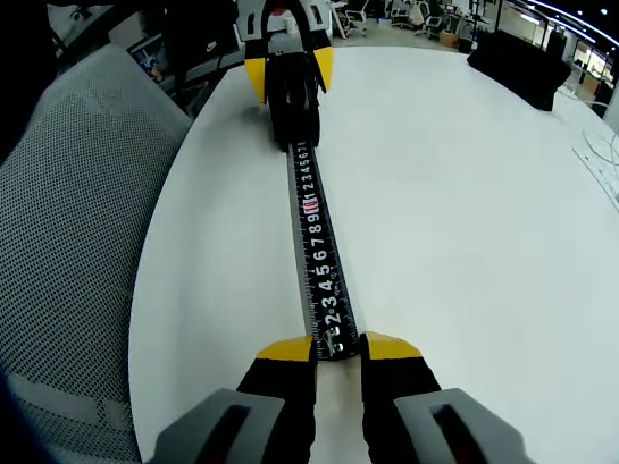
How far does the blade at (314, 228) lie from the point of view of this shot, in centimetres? approximately 16.0 centimetres
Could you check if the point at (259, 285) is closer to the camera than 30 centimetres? yes
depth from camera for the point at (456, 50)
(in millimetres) approximately 2738 millimetres
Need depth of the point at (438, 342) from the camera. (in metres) approximately 0.114 metres
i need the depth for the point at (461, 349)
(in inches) approximately 4.2 inches
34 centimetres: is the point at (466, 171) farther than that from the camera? no
